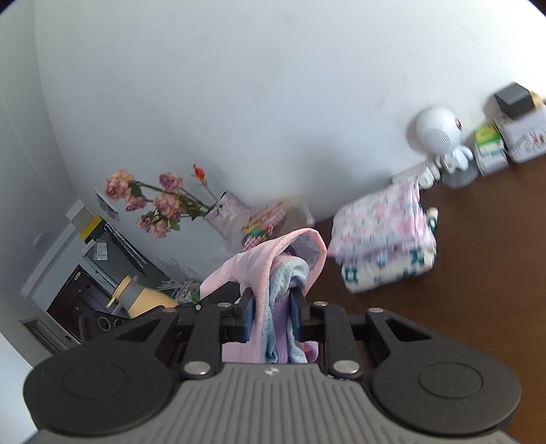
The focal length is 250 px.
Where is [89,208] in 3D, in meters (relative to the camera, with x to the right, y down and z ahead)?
(-2.530, -0.324, 2.852)

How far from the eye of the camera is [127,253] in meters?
2.78

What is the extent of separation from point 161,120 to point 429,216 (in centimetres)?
82.4

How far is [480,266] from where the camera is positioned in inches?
9.15

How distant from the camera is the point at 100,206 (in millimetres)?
2306

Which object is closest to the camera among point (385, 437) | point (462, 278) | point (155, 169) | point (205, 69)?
point (385, 437)

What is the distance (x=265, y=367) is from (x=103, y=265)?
333.7cm

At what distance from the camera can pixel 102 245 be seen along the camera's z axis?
8.740ft

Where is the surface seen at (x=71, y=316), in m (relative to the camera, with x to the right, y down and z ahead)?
(-3.729, 1.553, 3.416)

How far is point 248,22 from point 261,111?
22.2cm

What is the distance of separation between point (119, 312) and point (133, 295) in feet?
0.31

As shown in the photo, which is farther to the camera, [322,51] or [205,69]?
[205,69]

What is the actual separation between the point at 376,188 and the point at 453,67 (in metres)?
0.34

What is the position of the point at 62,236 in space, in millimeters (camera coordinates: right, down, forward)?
(-3760, 88, 3405)

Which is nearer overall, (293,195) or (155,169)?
(293,195)

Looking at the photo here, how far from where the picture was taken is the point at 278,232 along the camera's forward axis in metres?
0.64

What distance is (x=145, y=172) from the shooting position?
1.10 meters

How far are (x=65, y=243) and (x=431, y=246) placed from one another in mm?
5049

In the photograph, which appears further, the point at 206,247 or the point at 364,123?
the point at 206,247

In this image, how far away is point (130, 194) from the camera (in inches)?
24.65

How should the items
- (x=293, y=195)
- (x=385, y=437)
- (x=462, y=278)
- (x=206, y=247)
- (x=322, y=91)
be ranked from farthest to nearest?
(x=206, y=247) → (x=293, y=195) → (x=322, y=91) → (x=462, y=278) → (x=385, y=437)

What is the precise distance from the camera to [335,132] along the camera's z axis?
1.648ft

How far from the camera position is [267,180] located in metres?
0.73
